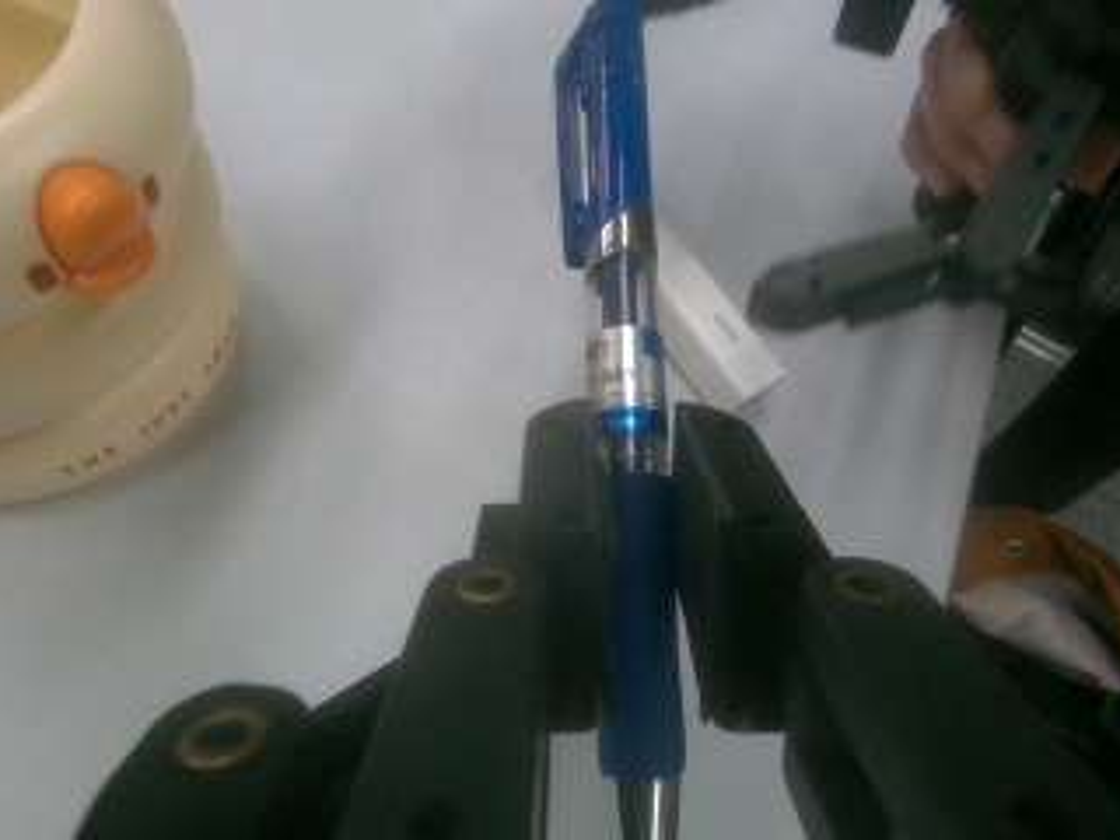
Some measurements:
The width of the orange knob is 1.6 centimeters.
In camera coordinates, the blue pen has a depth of 10.9 centimeters.
